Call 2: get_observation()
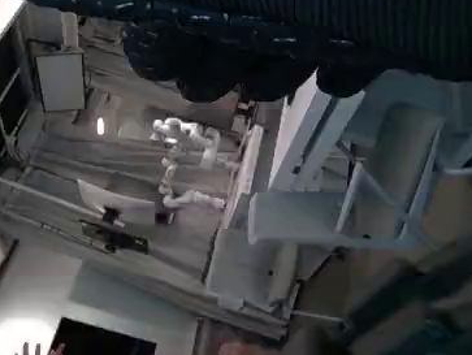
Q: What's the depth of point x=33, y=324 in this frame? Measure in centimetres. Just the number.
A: 390
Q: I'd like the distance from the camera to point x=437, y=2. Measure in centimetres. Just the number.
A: 8
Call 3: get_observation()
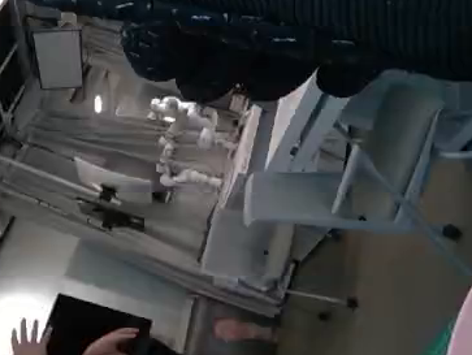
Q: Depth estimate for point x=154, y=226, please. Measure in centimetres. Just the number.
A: 418
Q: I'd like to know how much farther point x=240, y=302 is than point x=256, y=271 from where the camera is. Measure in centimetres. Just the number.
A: 108
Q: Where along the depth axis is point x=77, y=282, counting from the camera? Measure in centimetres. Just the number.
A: 414
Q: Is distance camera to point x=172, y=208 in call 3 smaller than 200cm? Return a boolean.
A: False
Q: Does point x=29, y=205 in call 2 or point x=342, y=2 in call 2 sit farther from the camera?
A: point x=29, y=205 in call 2
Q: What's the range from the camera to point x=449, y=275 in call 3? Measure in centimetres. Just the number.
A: 193
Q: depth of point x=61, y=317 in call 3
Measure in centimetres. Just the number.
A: 372
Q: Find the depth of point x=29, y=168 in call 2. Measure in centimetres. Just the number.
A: 402
